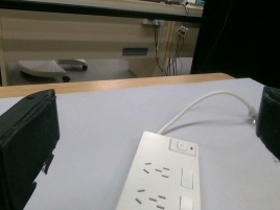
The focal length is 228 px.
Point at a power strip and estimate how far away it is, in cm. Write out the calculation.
Location: (163, 175)
Endpoints: (130, 170), (199, 170)
Apparent size = 199 - 130 = 69 px
Real size ≈ 8.8 cm
Distance = focal length · real size / apparent size = 228 · 8.8 / 69 = 29.1 cm
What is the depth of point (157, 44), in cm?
175.3
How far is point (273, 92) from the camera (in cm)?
8.6
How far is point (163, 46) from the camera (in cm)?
178.1
